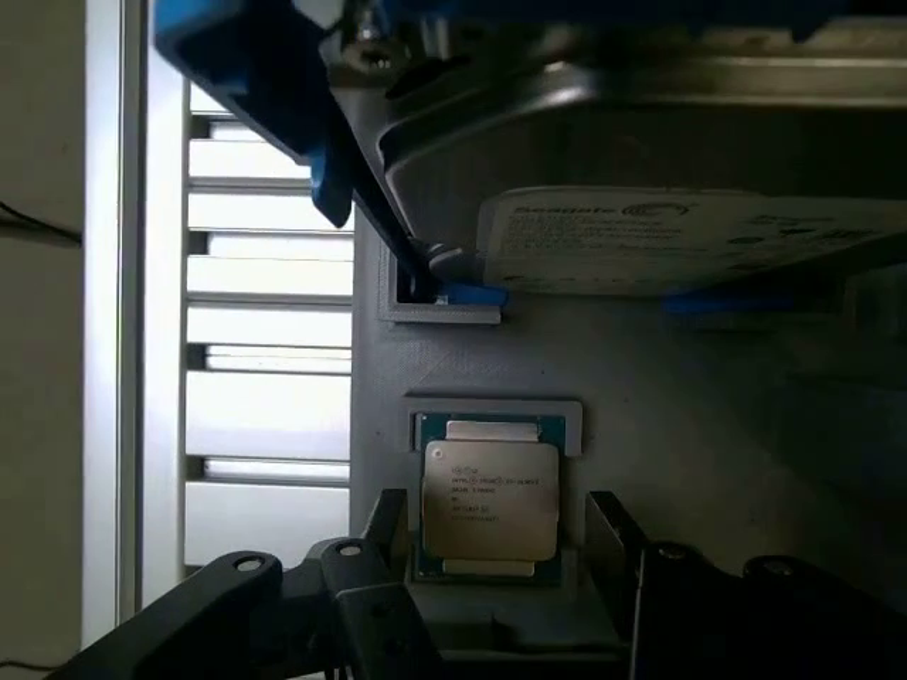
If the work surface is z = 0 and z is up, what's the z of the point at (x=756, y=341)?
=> About 0 mm.
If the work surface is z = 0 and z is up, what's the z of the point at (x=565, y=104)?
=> About 143 mm.
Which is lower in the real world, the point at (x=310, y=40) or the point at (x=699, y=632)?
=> The point at (x=699, y=632).
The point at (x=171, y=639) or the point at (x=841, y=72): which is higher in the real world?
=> The point at (x=841, y=72).
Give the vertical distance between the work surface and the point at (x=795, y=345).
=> About 0 mm.
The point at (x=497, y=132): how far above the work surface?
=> About 139 mm.
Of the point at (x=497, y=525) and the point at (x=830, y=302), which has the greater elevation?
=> The point at (x=830, y=302).
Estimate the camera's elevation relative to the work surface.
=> About 186 mm.
